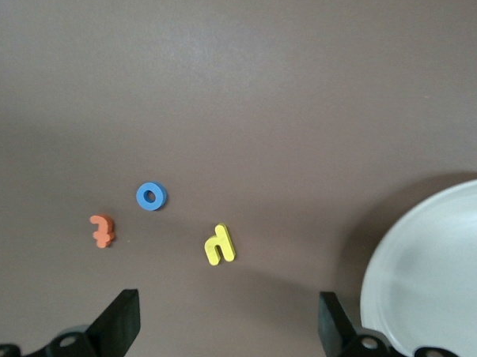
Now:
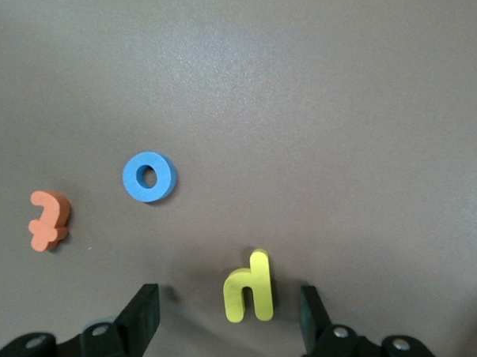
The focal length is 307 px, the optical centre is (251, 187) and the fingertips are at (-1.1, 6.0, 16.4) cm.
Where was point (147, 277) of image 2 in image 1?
[163, 251]
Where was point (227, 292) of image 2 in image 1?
[207, 250]
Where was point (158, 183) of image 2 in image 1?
[156, 199]
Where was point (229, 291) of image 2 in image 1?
[208, 249]
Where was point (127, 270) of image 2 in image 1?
[152, 249]
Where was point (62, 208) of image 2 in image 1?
[109, 223]
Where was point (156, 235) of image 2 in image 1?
[162, 227]
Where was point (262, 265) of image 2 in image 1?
[222, 232]
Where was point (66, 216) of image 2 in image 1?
[111, 226]
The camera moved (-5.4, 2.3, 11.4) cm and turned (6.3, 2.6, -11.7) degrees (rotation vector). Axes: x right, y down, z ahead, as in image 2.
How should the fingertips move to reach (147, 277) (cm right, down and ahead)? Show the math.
Same point in image 1: (163, 251)
Lens distortion: small
Corrected for the turn = (163, 251) rotated by (-6.3, -2.6, 11.7) degrees = (130, 267)
Parallax in x = 130 - 147 = -17 px
Pixels from centre = 130 - 251 = -121 px
Depth = (focal length · move right - pixels from centre · move ahead) / parallax = (307 · (-5.4) - (-121) · 11.4) / (-17) = (-1657.8 - (-1379.4)) / (-17) = -278.4 / (-17) = 16.4 cm
Right of the camera = (x - centre x) · depth / focal length = (147 - 251) · 16.4 / 307 = -5.6 cm
Down from the camera = (y - centre y) · depth / focal length = (277 - 187) · 16.4 / 307 = 4.8 cm
From the fingertips = (right, down, depth) - fingertips = (-5.6, 4.8, 16.4) - (-1.1, 6.0, 16.4) = (-4.5, -1.2, 0.0) cm
Between the fingers? maybe
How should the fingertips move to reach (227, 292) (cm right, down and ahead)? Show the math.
Same point in image 1: (207, 250)
Lens distortion: small
Corrected for the turn = (207, 250) rotated by (-6.3, -2.6, 11.7) degrees = (175, 274)
Parallax in x = 175 - 227 = -52 px
Pixels from centre = 175 - 251 = -76 px
Depth = (focal length · move right - pixels from centre · move ahead) / parallax = (307 · (-5.4) - (-76) · 11.4) / (-52) = (-1657.8 - (-866.4)) / (-52) = -791.4 / (-52) = 15.2 cm
Right of the camera = (x - centre x) · depth / focal length = (227 - 251) · 15.2 / 307 = -1.2 cm
Down from the camera = (y - centre y) · depth / focal length = (292 - 187) · 15.2 / 307 = 5.2 cm
From the fingertips = (right, down, depth) - fingertips = (-1.2, 5.2, 15.2) - (-1.1, 6.0, 16.4) = (-0.1, -0.8, -1.2) cm
Between the fingers? yes
